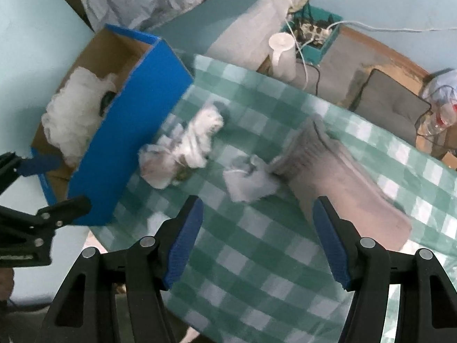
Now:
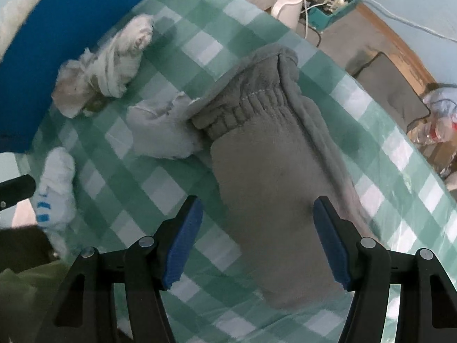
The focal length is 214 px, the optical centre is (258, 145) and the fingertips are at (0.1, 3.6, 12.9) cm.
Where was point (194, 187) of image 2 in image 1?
[279, 215]
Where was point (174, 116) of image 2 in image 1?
[261, 171]
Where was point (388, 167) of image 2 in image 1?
[395, 164]
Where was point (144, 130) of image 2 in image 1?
[242, 185]
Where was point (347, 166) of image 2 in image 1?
[368, 173]
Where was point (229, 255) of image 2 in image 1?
[309, 252]
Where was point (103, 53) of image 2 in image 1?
[185, 138]
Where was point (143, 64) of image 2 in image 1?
[214, 140]
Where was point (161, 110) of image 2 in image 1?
[249, 170]
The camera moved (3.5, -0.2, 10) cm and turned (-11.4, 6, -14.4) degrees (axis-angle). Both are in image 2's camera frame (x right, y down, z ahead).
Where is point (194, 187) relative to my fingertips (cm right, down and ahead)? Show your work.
Same point in image 1: (279, 215)
Lens distortion: small
Corrected for the turn = (279, 215) rotated by (11.4, -6, 14.4) degrees = (244, 171)
Shift in x = 244 - 194 = 50 px
Pixels from centre = 244 - 258 = -14 px
Depth = (focal length * move right - pixels from centre * move ahead) / shift = (214 * 3.5 - (-14) * 10) / 50 = (749 - (-140)) / 50 = 889 / 50 = 17.8 cm
Right of the camera ≈ -5.6 cm
Down from the camera ≈ 3.7 cm
Offset = (right, down, depth) - fingertips = (-5.6, 3.7, 17.8) - (0.1, 3.6, 12.9) = (-5.7, 0.1, 4.9) cm
Between the fingers? no
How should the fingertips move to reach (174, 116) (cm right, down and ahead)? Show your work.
Same point in image 1: (261, 171)
Lens distortion: too large to triangulate
Depth by eye ≈ 13.6 cm
Right of the camera ≈ -5.7 cm
Down from the camera ≈ -2.0 cm
Offset = (right, down, depth) - fingertips = (-5.7, -2.0, 13.6) - (0.1, 3.6, 12.9) = (-5.8, -5.6, 0.7) cm
Between the fingers? no
